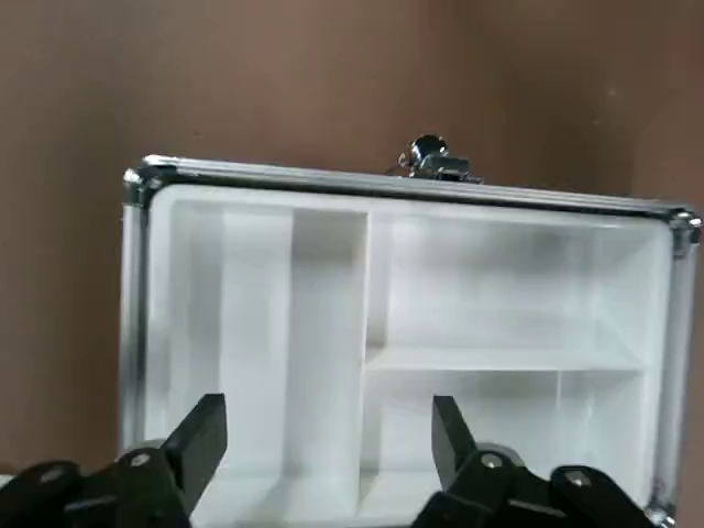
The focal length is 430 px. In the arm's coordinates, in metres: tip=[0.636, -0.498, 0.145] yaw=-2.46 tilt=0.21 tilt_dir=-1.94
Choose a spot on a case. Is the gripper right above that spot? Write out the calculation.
Case: pixel (333, 299)
Where the gripper would land: (318, 370)
Error right in the picture ~ 0.008 m
Error up in the picture ~ 0.035 m
Picture right, in the arm's axes = (cos(yaw), sin(yaw)) = (cos(-2.46), sin(-2.46)) = (-0.777, -0.630)
Picture up, in the arm's axes = (-sin(yaw), cos(yaw)) = (0.630, -0.777)
Move = error right * picture right + error up * picture up = 0.008 * (-0.777, -0.630) + 0.035 * (0.630, -0.777) = (0.016, -0.032) m
Goal = tip + move = (0.636, -0.498) + (0.016, -0.032) = (0.652, -0.530) m
Distance to move = sqrt(0.016**2 + (-0.032)**2) = 0.036 m
Lined up (within 0.02 m)? 0.036 >= 0.02, so no
